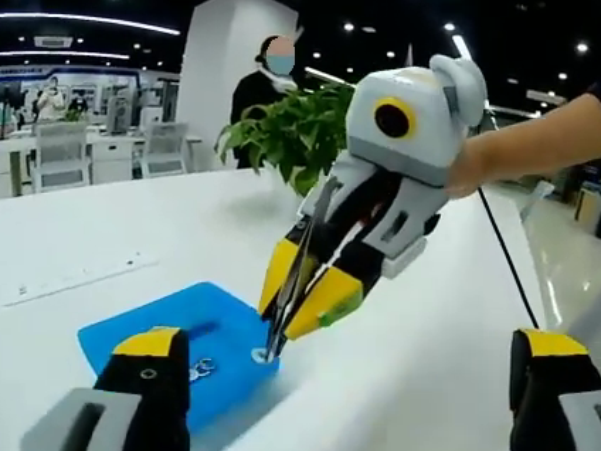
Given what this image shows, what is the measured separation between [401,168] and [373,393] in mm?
210

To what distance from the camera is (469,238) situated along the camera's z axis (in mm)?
702

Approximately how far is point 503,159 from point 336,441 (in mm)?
280

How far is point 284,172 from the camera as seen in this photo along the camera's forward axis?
655 mm

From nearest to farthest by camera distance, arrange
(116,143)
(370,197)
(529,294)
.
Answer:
(370,197)
(529,294)
(116,143)

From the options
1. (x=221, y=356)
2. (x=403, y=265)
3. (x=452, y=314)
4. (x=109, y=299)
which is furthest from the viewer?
(x=452, y=314)

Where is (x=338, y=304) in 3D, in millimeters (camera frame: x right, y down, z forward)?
(19, 41, 151)

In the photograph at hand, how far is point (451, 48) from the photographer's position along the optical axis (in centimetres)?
381.8

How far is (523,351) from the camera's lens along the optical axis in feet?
0.249

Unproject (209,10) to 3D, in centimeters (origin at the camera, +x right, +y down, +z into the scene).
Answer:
(-127.7, -261.8, 293.5)

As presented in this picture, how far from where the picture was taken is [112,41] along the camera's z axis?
4059mm

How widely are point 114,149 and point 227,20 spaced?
191.3 centimetres

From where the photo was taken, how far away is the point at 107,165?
211.0 cm

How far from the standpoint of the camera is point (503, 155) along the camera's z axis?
0.695 feet

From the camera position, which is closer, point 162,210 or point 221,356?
point 221,356

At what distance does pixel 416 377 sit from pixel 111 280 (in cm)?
41.5

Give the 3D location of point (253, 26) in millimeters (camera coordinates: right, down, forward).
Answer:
(-646, -2280, 2912)

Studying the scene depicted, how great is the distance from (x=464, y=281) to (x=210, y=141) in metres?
3.131

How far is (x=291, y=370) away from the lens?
275 millimetres

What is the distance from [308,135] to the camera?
0.602 m

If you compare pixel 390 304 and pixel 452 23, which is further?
pixel 452 23

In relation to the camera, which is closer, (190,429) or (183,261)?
(190,429)

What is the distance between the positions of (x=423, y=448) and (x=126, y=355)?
23.2 cm
